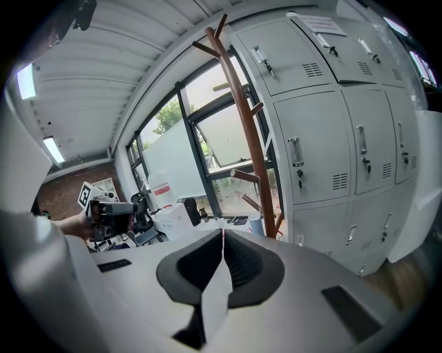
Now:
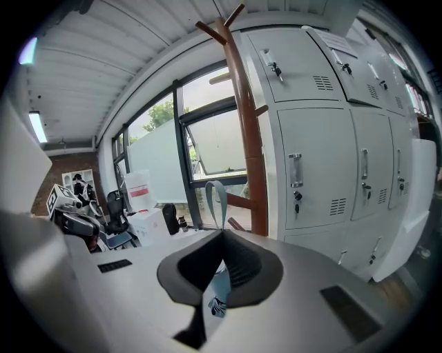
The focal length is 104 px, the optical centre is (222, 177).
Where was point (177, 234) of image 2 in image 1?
[198, 225]
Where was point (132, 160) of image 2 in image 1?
[149, 164]
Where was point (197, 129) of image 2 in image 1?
[206, 125]
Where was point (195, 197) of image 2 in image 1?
[213, 189]
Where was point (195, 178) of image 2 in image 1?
[210, 171]
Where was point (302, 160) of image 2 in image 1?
[300, 143]
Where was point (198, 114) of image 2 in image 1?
[205, 112]
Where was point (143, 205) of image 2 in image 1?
[167, 201]
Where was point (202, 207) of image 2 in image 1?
[219, 199]
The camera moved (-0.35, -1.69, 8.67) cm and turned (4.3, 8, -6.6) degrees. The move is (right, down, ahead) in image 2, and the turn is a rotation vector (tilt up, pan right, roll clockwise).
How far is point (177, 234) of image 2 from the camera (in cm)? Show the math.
In image 1: (198, 225)
Lens distortion: too large to triangulate
Depth ≈ 140.2 cm
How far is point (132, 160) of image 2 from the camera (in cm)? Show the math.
In image 1: (149, 164)
Lens distortion: too large to triangulate
Depth ≈ 187.4 cm
